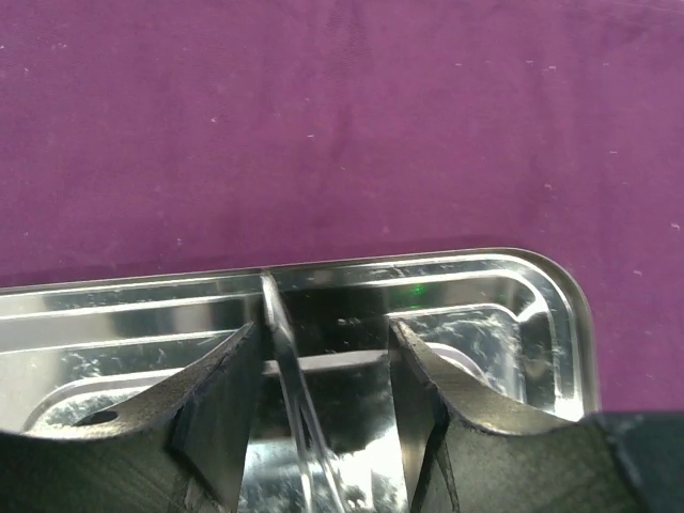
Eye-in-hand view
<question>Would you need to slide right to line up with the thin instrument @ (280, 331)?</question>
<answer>No</answer>
